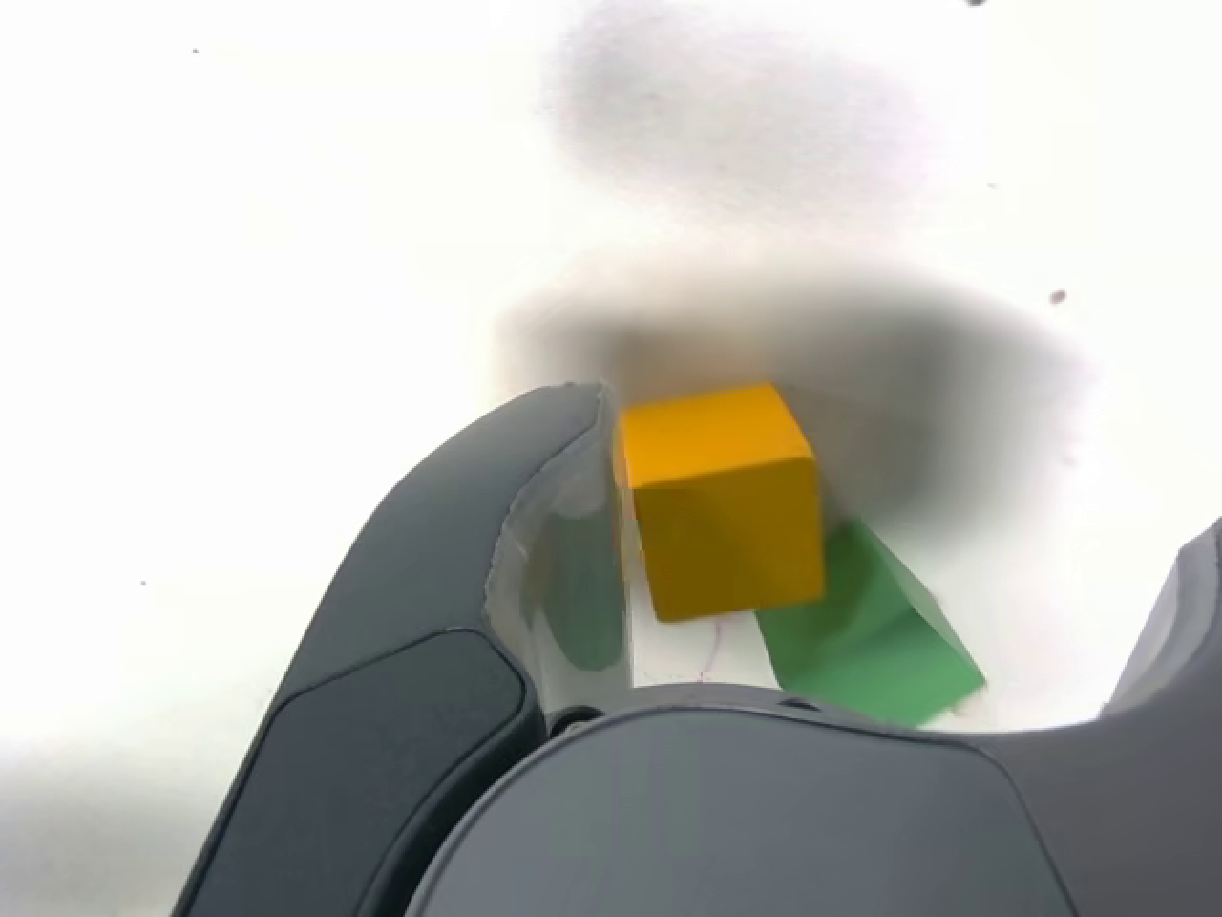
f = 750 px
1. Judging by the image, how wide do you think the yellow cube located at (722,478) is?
around 3.9 centimeters
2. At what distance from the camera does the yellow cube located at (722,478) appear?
around 15.8 centimeters
